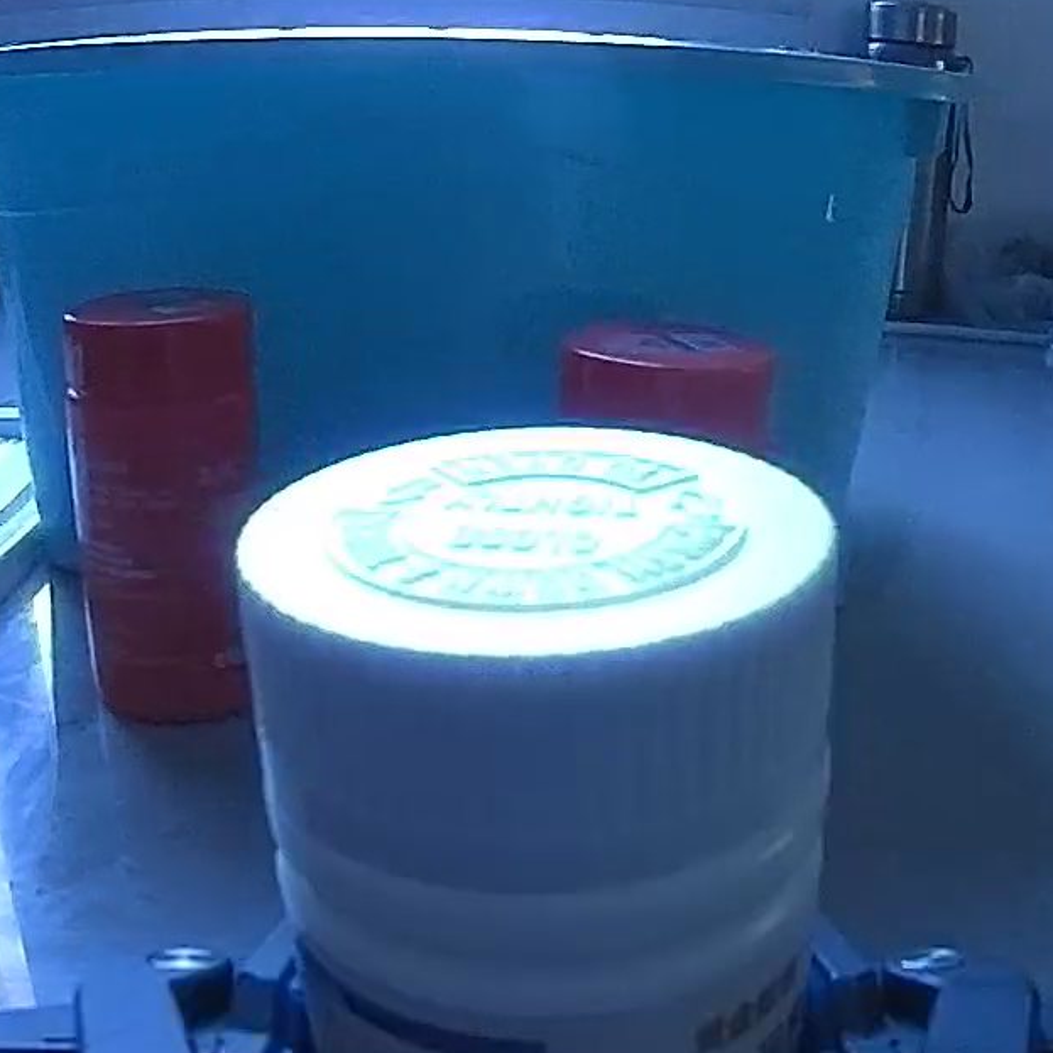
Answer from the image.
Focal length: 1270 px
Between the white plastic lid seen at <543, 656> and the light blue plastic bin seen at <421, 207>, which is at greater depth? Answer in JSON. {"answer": "light blue plastic bin"}
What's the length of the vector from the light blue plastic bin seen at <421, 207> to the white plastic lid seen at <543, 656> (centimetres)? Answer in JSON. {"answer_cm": 28.3}
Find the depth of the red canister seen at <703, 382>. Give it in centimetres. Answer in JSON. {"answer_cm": 25.0}
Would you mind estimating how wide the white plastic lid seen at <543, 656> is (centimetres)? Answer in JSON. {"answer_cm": 3.7}
